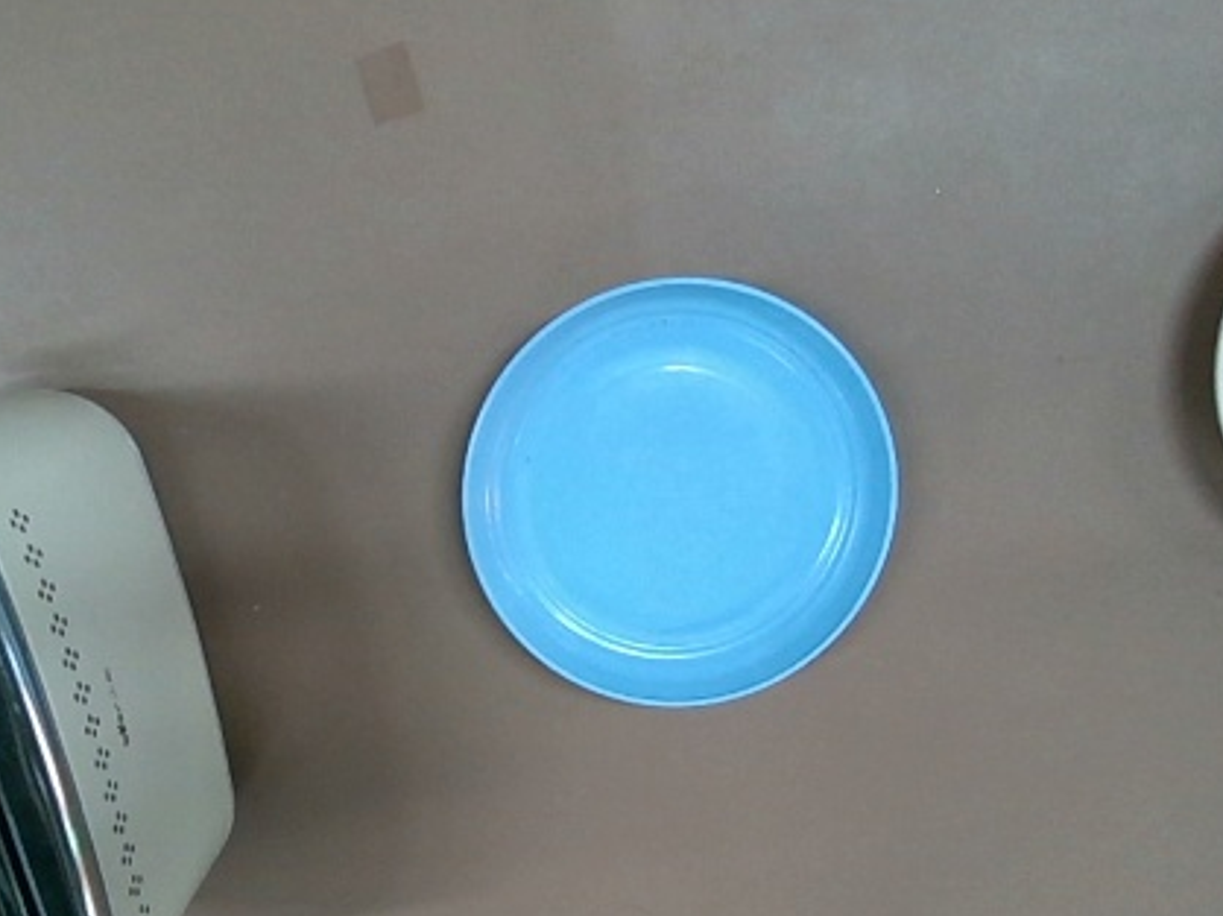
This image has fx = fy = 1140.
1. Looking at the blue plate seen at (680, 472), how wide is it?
roughly 20.0 cm
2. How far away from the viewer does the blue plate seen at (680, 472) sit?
roughly 53.5 cm
